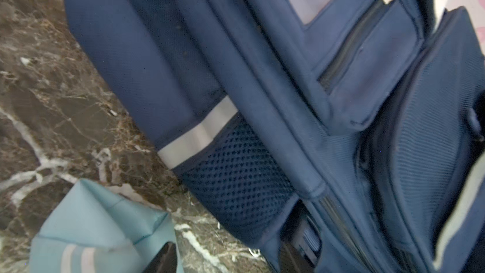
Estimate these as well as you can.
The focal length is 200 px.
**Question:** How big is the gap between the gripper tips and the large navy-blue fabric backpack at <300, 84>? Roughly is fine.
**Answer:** 3 in

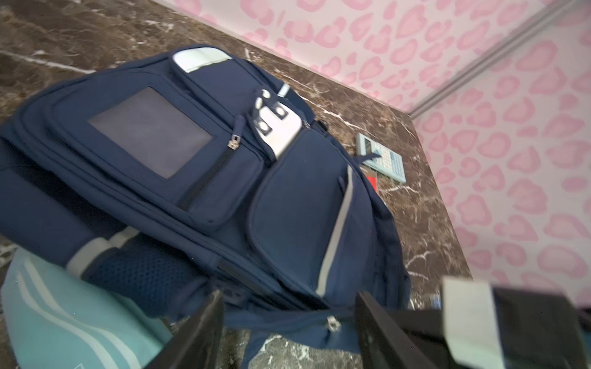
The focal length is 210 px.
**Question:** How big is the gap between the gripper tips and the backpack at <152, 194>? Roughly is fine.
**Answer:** 6 in

